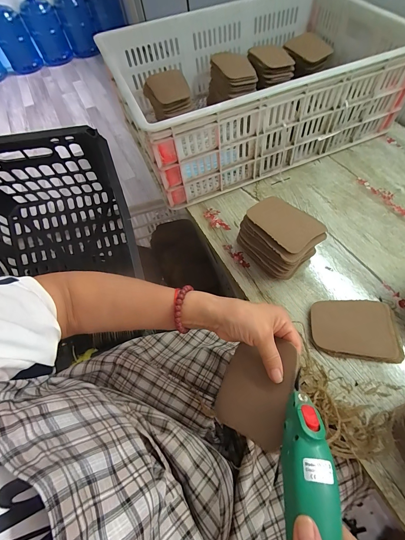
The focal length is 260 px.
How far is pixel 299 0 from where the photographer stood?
28.15 inches

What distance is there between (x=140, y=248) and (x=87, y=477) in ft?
2.447

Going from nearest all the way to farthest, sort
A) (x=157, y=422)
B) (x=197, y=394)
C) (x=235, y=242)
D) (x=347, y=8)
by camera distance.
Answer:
(x=157, y=422) → (x=197, y=394) → (x=235, y=242) → (x=347, y=8)

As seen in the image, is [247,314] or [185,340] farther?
[185,340]

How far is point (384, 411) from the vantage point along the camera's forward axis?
332 millimetres

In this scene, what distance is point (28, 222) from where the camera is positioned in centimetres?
75.5

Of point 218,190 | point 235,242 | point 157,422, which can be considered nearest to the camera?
point 157,422

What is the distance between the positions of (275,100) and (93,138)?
1.178ft

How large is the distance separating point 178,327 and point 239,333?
0.076 metres

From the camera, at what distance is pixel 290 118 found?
0.505m

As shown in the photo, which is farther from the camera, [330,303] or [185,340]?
[185,340]

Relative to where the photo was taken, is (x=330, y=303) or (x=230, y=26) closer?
(x=330, y=303)

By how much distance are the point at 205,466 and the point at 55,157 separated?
0.648 m

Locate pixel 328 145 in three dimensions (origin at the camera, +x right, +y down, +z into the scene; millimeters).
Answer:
(300, -294, 596)

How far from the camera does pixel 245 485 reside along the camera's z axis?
31.4 centimetres

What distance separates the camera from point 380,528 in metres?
0.637

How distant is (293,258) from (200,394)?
0.801ft

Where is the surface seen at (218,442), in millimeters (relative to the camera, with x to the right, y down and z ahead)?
(26, 253, 374)

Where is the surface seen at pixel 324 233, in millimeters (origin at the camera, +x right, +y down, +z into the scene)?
(195, -57, 401)

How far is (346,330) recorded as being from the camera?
1.250ft

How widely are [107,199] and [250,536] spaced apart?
2.656 ft

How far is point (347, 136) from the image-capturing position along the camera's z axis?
1.990 feet

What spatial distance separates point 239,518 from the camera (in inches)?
11.75
